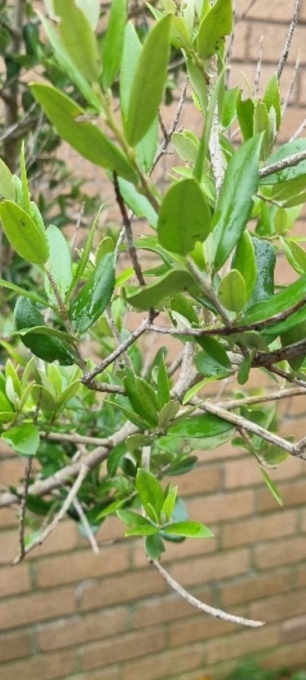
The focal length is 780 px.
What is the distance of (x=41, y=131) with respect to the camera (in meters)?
1.17

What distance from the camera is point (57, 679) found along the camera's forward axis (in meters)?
2.02

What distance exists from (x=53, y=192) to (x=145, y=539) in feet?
2.85

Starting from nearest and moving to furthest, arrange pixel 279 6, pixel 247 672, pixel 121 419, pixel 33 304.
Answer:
pixel 33 304
pixel 121 419
pixel 279 6
pixel 247 672

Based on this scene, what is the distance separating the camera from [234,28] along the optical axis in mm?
562

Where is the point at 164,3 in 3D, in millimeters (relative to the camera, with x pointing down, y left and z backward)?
(-257, -9, -603)

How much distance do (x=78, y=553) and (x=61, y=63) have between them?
5.78ft

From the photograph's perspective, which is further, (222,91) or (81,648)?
(81,648)

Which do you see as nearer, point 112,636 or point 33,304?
point 33,304

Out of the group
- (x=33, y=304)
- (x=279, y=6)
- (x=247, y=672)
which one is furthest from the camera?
(x=247, y=672)

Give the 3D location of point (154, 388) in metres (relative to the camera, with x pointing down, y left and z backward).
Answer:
(0.04, 0.00, -0.63)

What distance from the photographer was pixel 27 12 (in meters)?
1.22

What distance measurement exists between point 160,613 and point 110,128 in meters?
2.00

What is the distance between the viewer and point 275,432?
108cm

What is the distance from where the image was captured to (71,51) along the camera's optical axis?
30 cm

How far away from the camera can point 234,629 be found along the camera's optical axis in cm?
225

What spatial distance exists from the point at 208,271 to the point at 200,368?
0.34 feet

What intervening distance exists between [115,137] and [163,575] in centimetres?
36

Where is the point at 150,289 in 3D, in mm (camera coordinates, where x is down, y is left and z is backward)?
(-22, 1, -349)

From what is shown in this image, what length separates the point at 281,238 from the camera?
1.86 ft

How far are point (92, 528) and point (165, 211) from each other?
674 millimetres

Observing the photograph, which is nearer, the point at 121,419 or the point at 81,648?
the point at 121,419

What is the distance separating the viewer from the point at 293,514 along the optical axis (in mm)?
2255
